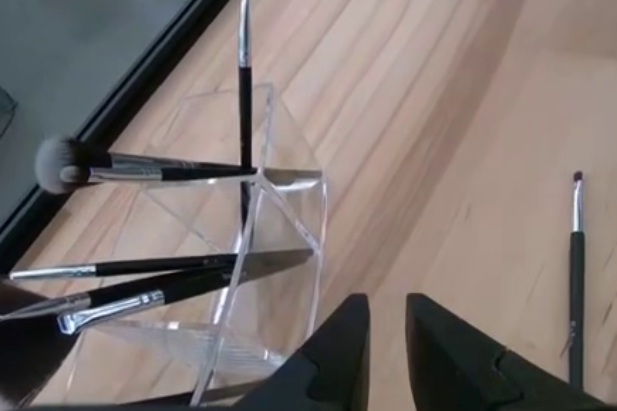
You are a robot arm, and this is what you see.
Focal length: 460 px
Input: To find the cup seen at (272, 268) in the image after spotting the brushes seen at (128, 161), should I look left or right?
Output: right
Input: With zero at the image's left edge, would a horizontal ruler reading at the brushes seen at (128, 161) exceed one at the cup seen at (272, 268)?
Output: no
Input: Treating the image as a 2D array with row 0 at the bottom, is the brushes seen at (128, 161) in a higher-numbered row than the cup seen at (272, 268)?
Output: yes
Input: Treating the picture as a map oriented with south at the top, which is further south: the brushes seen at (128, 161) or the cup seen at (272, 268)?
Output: the brushes
